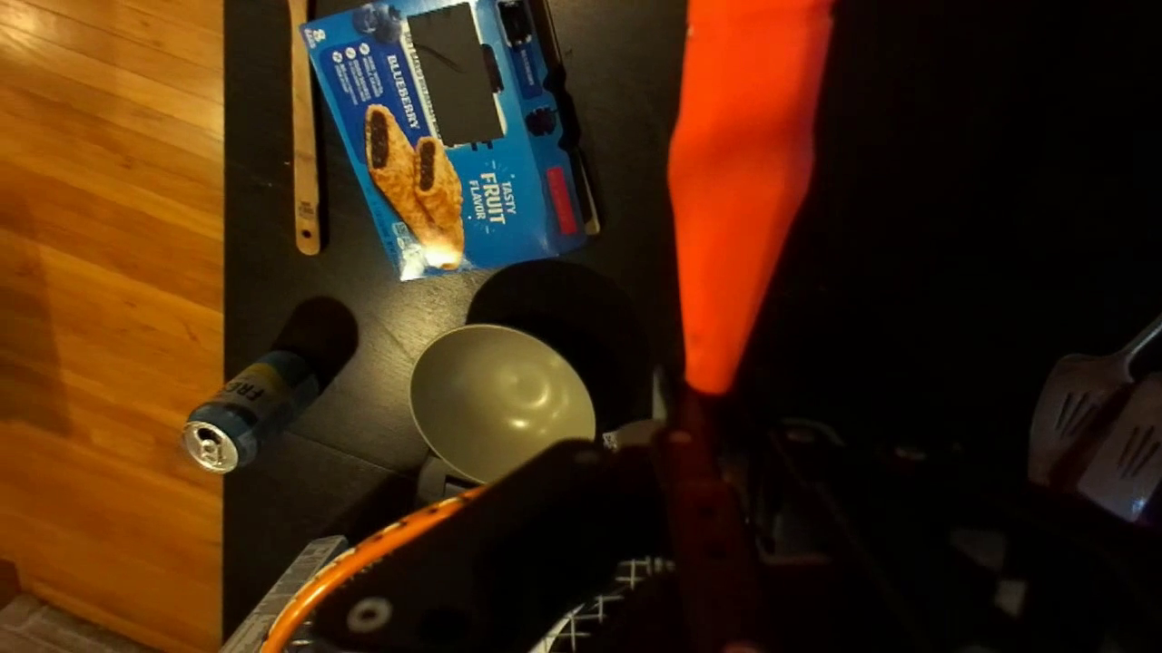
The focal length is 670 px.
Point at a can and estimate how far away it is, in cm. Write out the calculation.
Location: (258, 398)
Endpoints: (227, 382), (272, 435)
Size in the image = √((272 − 227)² + (435 − 382)²) = 70 px
Actual size ≈ 6.2 cm
Depth = focal length × actual size / size in the image = 670 × 6.2 / 70 = 59.3 cm
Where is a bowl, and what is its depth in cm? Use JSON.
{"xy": [499, 398], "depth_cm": 61.1}
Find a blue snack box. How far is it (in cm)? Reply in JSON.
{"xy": [454, 135], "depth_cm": 47.9}
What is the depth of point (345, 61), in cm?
47.1
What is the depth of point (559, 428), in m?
0.596
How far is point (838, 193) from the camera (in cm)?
48.4
